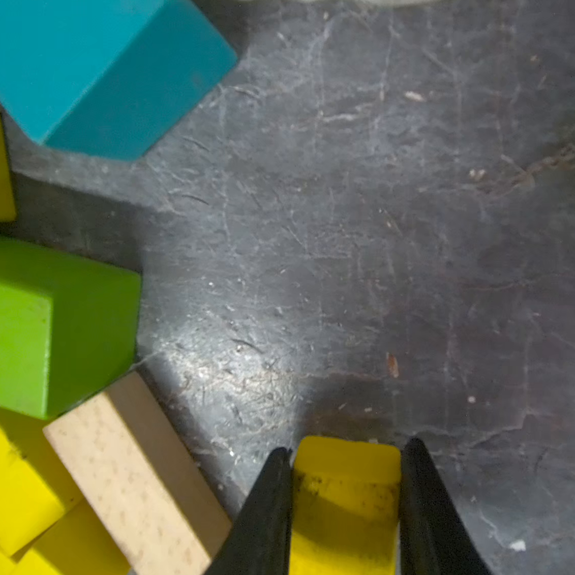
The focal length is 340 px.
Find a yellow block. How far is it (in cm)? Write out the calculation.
Pixel: (345, 491)
Opposite edges: (292, 514), (398, 518)
Apparent size = √((398 - 292)² + (518 - 514)²) = 106 px
Real size ≈ 2.5 cm
Distance from the camera = focal length × real size / apparent size = 340 × 2.5 / 106 = 8.0 cm
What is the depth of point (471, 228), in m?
0.092
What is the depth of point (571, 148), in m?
0.086
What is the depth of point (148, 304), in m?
0.105
